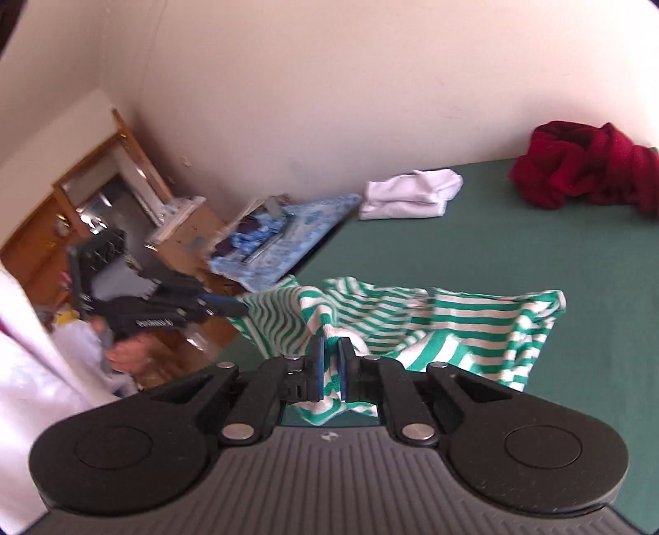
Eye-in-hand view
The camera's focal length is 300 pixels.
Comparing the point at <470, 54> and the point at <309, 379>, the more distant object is the point at <470, 54>.
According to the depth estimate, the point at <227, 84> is 1.048 m from the camera.
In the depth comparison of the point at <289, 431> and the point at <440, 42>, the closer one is the point at <289, 431>.
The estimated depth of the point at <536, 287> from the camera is 0.334 m.
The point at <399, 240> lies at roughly 0.608 m from the camera.
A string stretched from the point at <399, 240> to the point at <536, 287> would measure 0.313 m.
